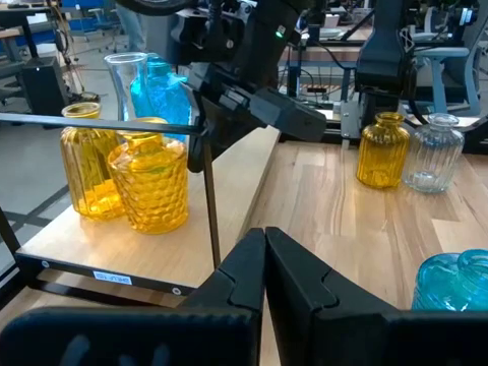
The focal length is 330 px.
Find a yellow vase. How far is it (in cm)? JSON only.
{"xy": [384, 136], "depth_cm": 43.4}
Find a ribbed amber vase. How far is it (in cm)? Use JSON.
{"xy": [147, 162], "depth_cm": 29.3}
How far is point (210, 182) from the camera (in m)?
0.213
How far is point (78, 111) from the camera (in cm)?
31.3
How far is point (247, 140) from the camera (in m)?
0.516
